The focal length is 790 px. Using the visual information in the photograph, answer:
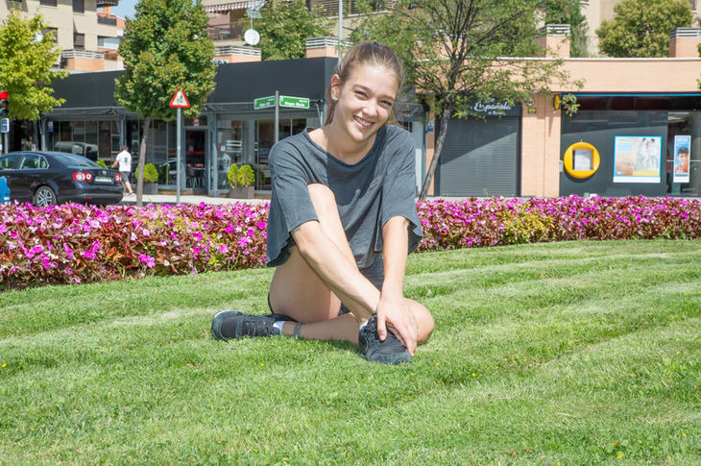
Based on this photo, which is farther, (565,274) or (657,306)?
(565,274)

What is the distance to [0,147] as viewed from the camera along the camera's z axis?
30.5m

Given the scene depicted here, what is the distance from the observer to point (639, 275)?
6.94m

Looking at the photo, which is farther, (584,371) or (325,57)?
(325,57)

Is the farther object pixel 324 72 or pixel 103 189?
pixel 324 72

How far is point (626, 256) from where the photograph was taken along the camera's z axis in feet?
28.4

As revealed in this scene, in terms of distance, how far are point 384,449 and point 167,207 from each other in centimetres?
619

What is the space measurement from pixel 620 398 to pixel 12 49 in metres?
28.9

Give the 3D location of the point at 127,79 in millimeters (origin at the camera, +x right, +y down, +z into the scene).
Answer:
(-6320, -4349, 22438)

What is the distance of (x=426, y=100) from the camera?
939 inches

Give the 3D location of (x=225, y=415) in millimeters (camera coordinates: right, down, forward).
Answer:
(-455, 663, 2879)

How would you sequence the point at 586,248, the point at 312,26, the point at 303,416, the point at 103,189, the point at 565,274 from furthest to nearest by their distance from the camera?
the point at 312,26 > the point at 103,189 > the point at 586,248 > the point at 565,274 > the point at 303,416

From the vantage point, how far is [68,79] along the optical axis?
102 feet

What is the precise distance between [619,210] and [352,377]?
937 cm

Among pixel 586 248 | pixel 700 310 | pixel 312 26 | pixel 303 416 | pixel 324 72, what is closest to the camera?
pixel 303 416

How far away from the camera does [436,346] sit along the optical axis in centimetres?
396

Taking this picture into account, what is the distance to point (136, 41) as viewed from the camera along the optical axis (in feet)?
71.2

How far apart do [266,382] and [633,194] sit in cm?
2646

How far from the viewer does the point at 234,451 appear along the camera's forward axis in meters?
2.53

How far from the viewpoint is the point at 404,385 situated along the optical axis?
126 inches

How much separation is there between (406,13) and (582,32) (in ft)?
103

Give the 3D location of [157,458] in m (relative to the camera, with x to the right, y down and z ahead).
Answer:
(-0.61, 0.71, 2.49)

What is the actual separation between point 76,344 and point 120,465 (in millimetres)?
1944
